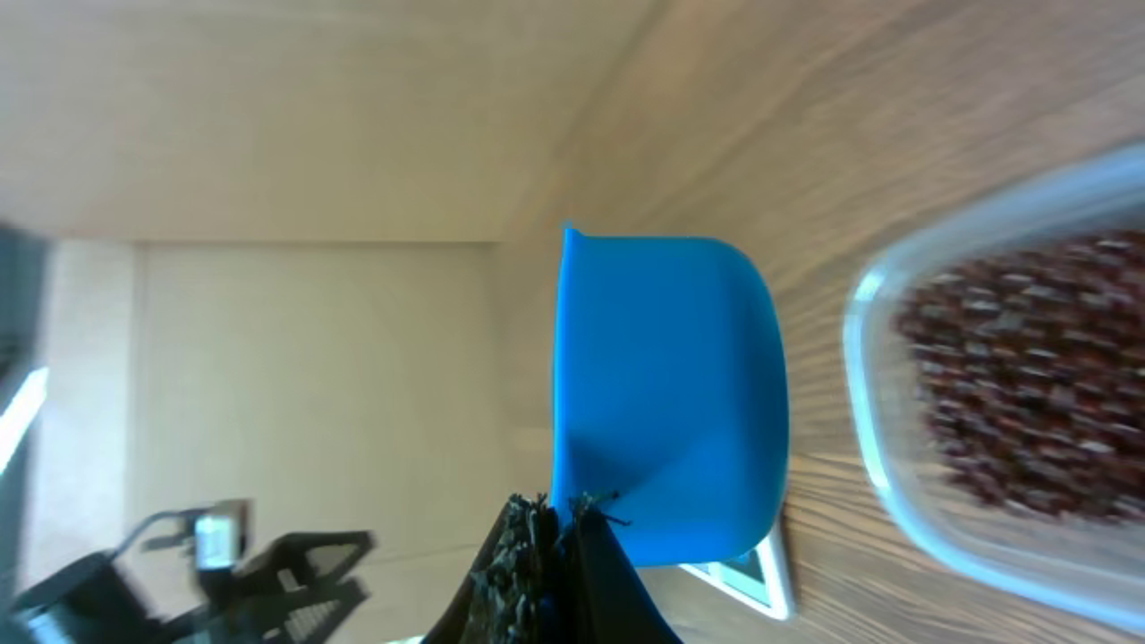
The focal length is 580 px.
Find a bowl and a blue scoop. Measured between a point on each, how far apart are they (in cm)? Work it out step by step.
Bowl: at (1067, 562), depth ≈ 16.9 cm
Blue scoop: at (673, 432), depth ≈ 10.1 cm
Gap across the image ≈ 13.8 cm
Depth gap = 16.9 − 10.1 = 6.8 cm
Distance = √(gap across the image² + depth gap²) = √(13.8² + 6.8²) = 15.4 cm
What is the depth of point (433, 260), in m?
1.149
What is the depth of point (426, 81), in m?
0.575
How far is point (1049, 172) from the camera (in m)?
0.219
